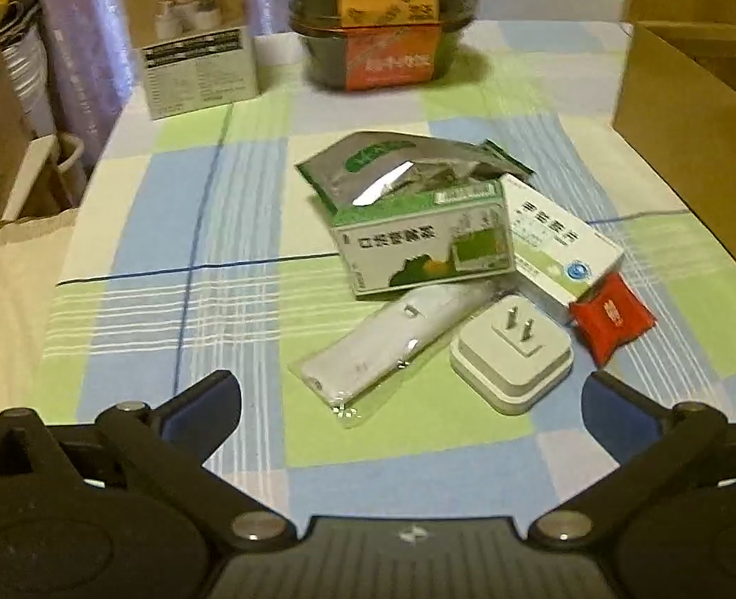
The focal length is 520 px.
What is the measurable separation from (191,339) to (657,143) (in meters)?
0.444

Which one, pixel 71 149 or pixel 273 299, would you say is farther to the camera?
pixel 71 149

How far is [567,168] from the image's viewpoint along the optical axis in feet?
1.502

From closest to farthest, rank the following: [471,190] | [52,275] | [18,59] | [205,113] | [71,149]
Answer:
1. [471,190]
2. [205,113]
3. [52,275]
4. [18,59]
5. [71,149]

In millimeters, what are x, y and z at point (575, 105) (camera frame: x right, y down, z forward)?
(232, -216, 529)

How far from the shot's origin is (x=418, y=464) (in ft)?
0.955

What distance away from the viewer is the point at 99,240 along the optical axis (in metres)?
0.424

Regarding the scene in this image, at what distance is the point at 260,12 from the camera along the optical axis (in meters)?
1.364

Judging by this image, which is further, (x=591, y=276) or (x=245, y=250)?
(x=245, y=250)

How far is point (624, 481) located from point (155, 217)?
44.6cm

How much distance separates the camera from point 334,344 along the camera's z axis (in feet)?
1.099

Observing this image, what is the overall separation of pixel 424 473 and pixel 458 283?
0.419ft

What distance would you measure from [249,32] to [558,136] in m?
0.342

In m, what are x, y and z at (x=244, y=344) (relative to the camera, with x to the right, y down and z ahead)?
(-0.084, 0.032, 0.352)

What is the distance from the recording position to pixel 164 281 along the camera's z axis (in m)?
0.392

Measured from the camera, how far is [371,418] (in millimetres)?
312

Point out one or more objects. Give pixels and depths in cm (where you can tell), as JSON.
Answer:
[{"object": "white square plug adapter", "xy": [512, 355], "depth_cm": 30.1}, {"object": "checked blue-green clothed desk", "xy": [157, 250], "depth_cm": 41.4}, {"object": "red sachet", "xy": [610, 318], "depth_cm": 32.0}, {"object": "clear-wrapped white stick", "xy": [381, 345]}]

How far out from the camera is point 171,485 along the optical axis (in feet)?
0.238
